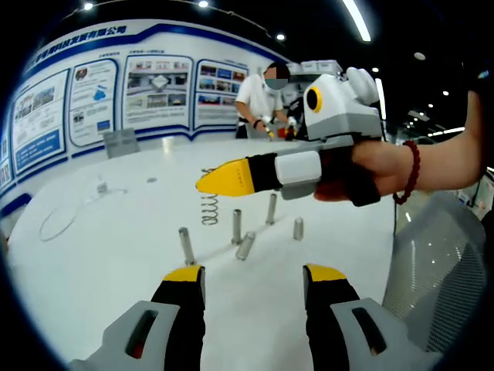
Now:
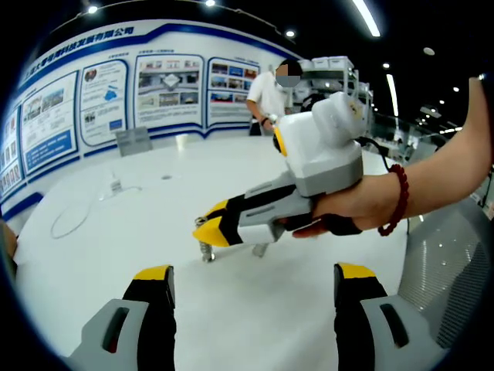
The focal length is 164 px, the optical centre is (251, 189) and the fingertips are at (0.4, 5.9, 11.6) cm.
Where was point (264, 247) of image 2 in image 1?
[247, 249]
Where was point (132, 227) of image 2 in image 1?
[118, 230]
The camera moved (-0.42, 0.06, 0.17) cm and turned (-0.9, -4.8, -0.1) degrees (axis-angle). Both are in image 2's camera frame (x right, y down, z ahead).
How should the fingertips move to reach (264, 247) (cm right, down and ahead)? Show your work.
Match in image 1: (247, 249)
Lens distortion: small
Without the rotation = (247, 249) rotated by (0.9, 4.8, 0.1) degrees = (261, 246)
Shift in x = 261 - 264 = -3 px, too small to triangulate
Estimated depth ≈ 22.6 cm
Right of the camera ≈ 1.9 cm
Down from the camera ≈ 8.4 cm
From the fingertips = (right, down, depth) - fingertips = (1.9, 8.4, 22.6) - (0.4, 5.9, 11.6) = (1.5, 2.5, 11.0) cm
Between the fingers? no
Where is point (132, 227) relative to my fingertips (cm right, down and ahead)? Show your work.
Match in image 1: (118, 230)
Lens distortion: too large to triangulate
Estimated depth ≈ 24.6 cm
Right of the camera ≈ -22.7 cm
Down from the camera ≈ 7.3 cm
From the fingertips = (right, down, depth) - fingertips = (-22.7, 7.3, 24.6) - (0.4, 5.9, 11.6) = (-23.1, 1.4, 13.0) cm
Between the fingers? no
